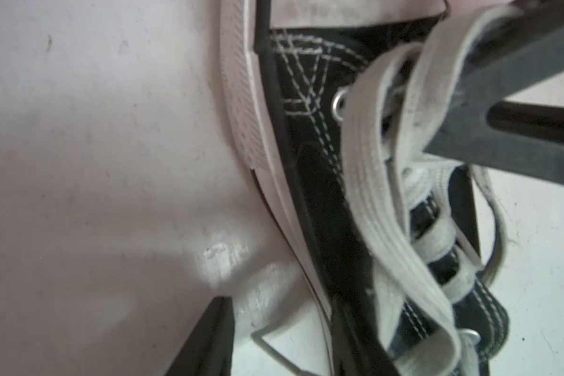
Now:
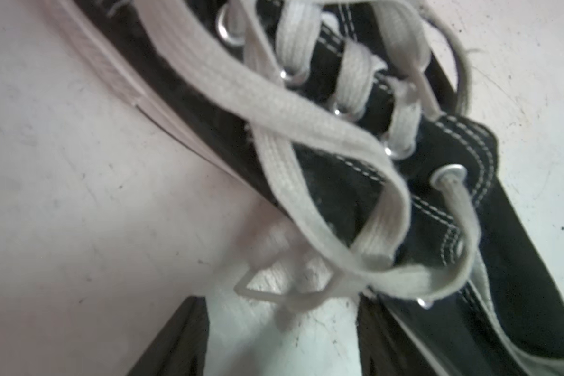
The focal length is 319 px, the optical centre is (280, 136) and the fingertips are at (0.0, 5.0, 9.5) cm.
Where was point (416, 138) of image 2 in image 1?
[460, 301]
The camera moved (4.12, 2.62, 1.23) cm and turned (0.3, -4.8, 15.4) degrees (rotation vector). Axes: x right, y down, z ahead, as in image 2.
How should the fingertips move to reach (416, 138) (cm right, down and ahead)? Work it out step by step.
Match in image 1: (460, 301)
Lens distortion: small
Without the rotation = (460, 301) rotated by (-0.3, 4.8, -15.4) degrees = (538, 252)
Shift in x = 538 - 416 = 122 px
Pixels from centre = 538 - 280 = 258 px
Depth = (focal length × move right - pixels from centre × move ahead) / shift = (319 × 4.12 - 258 × 1.23) / 122 = (1314.28 - 317.34) / 122 = 996.94 / 122 = 8.2 cm
Right of the camera = (x - centre x) × depth / focal length = (416 - 280) × 8.2 / 319 = 3.5 cm
Down from the camera = (y - centre y) × depth / focal length = (138 - 136) × 8.2 / 319 = 0.1 cm
Offset = (right, down, depth) - fingertips = (3.5, 0.1, 8.2) - (0.0, 5.0, 9.5) = (3.5, -4.9, -1.3) cm
Between the fingers? no
